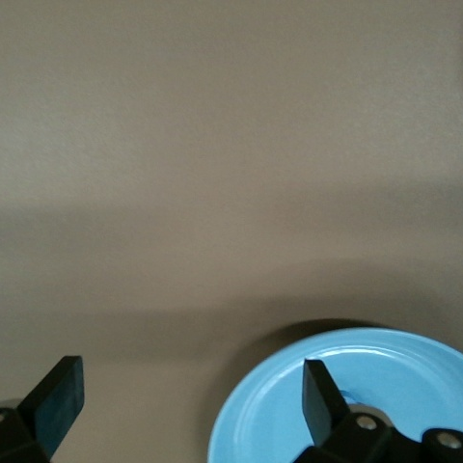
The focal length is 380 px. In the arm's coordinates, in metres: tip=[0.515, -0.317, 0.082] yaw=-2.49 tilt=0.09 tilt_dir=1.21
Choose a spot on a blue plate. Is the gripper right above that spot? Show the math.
Blue plate: at (408, 375)
Spot straight below the gripper: (211, 310)
Offset right in the image ≈ 0.127 m
Offset up in the image ≈ -0.041 m
Image right, in the arm's axes = (cos(yaw), sin(yaw)) = (cos(-2.49), sin(-2.49)) = (-0.795, -0.606)
Image up, in the arm's axes = (-sin(yaw), cos(yaw)) = (0.606, -0.795)
Move = offset right × image right + offset up × image up = 0.127 × (-0.795, -0.606) + (-0.041) × (0.606, -0.795) = (-0.126, -0.044) m
Target = tip + move = (0.515, -0.317) + (-0.126, -0.044) = (0.389, -0.361) m
Length of the move = √((-0.126)² + (-0.044)²) = 0.133 m
Lined up (within 0.02 m)? 0.133 ≥ 0.02, so no
